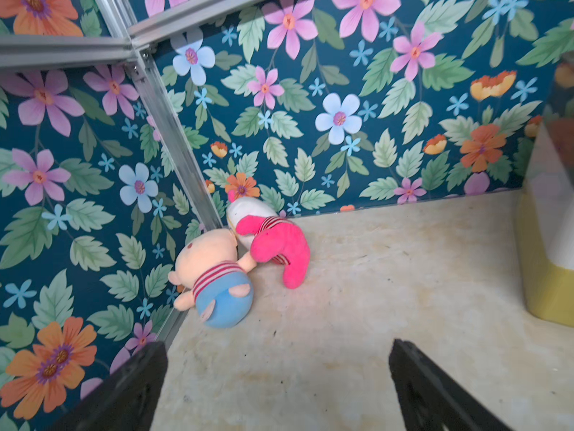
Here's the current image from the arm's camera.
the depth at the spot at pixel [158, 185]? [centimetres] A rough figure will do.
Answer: Roughly 50 centimetres
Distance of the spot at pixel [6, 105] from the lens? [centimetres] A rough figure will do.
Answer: Roughly 28 centimetres
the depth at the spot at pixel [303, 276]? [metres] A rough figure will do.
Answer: Roughly 0.38 metres
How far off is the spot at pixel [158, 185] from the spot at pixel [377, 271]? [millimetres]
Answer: Roughly 452 millimetres
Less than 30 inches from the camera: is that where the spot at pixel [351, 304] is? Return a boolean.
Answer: True
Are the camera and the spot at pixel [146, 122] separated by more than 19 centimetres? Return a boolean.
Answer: True
